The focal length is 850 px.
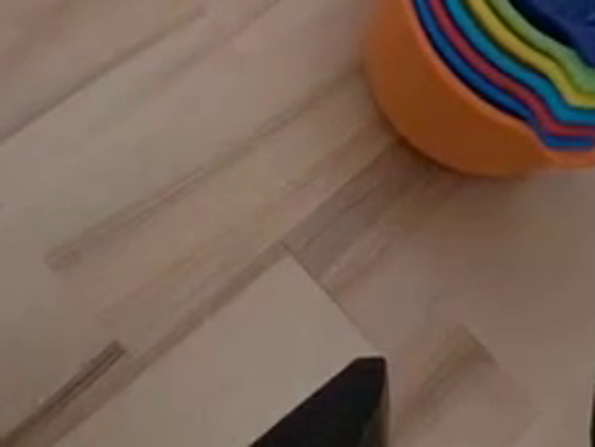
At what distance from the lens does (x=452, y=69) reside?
214mm

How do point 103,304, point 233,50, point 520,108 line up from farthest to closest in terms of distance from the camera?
point 233,50
point 103,304
point 520,108

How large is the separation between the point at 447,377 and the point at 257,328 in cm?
5.8

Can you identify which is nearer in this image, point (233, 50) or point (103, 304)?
point (103, 304)

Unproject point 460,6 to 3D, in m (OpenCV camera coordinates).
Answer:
(0.041, -0.053, 0.208)

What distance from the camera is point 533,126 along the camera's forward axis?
0.213 metres

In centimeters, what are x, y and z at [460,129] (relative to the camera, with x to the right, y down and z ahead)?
(4.4, -2.5, 22.3)

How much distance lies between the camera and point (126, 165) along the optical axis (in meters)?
0.243

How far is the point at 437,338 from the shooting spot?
247 millimetres

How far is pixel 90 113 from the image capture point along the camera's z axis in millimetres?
245

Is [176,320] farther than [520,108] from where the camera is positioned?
Yes

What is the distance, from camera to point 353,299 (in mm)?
246

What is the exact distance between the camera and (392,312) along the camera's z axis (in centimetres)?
24.7

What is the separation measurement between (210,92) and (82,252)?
5.9 cm

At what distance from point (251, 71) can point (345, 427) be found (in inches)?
7.42

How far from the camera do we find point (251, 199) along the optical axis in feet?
0.813

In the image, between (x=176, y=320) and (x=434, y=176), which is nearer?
(x=176, y=320)

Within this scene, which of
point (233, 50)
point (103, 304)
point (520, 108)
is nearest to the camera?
point (520, 108)

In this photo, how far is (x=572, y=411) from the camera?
25.0 centimetres

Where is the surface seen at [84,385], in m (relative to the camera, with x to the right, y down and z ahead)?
(-0.053, 0.042, 0.225)

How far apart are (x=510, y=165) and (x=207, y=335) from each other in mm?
96

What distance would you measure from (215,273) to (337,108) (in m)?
0.064

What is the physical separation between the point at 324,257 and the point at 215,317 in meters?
0.036
